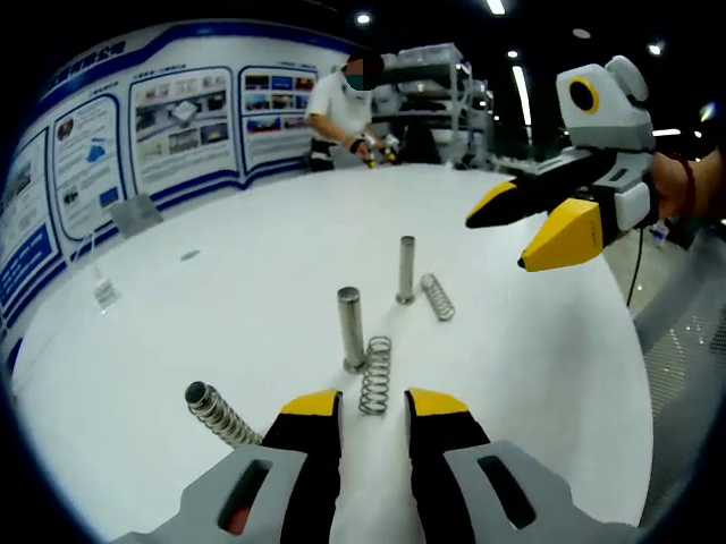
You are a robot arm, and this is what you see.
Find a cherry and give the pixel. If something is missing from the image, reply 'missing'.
missing
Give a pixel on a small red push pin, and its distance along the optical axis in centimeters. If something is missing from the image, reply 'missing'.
missing
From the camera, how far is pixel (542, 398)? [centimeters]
~10.9 cm
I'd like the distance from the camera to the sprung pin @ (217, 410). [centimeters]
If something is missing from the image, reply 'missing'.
~7.0 cm
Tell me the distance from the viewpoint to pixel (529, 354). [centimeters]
~14.3 cm
